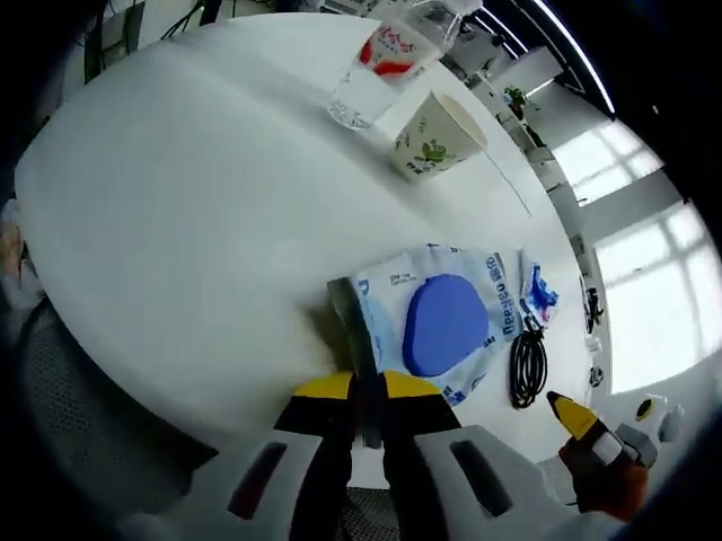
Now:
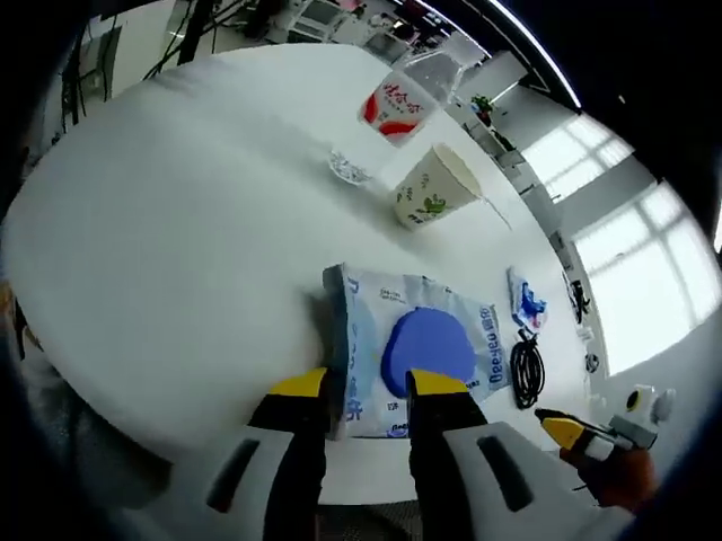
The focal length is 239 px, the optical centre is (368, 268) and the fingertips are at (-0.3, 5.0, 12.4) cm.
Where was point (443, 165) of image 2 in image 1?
[444, 110]
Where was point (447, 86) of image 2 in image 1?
[441, 27]
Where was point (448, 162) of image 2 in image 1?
[449, 109]
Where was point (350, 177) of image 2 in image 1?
[349, 123]
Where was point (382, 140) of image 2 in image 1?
[378, 82]
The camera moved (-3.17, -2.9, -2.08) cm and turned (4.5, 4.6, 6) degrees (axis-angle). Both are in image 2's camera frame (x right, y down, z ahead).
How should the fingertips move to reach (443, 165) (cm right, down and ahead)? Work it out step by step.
Match in image 1: (444, 110)
Lens distortion: large, but it mostly cancels out here
Corrected for the turn = (444, 110) rotated by (-4.5, -4.6, -6) degrees = (406, 133)
Parallax in x = 406 - 443 = -37 px
Pixels from centre = 406 - 368 = 38 px
Depth = (focal length * move right - pixels from centre * move ahead) / parallax = (239 * (-3.17) - 38 * (-2.08)) / (-37) = (-757.63 - (-79.04)) / (-37) = -678.59 / (-37) = 18.3 cm
Right of the camera ~ 6.5 cm
Down from the camera ~ -8.9 cm
From the fingertips = (right, down, depth) - fingertips = (6.5, -8.9, 18.3) - (-0.3, 5.0, 12.4) = (6.8, -13.9, 5.9) cm
Between the fingers? no
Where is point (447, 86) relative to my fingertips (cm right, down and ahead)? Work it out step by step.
Match in image 1: (441, 27)
Lens distortion: large, but it mostly cancels out here
Corrected for the turn = (441, 27) rotated by (-4.5, -4.6, -6) degrees = (394, 61)
Parallax in x = 394 - 447 = -53 px
Pixels from centre = 394 - 368 = 26 px
Depth = (focal length * move right - pixels from centre * move ahead) / parallax = (239 * (-3.17) - 26 * (-2.08)) / (-53) = (-757.63 - (-54.08)) / (-53) = -703.55 / (-53) = 13.3 cm
Right of the camera ~ 5.9 cm
Down from the camera ~ -13.7 cm
From the fingertips = (right, down, depth) - fingertips = (5.9, -13.7, 13.3) - (-0.3, 5.0, 12.4) = (6.2, -18.7, 0.9) cm
Between the fingers? no
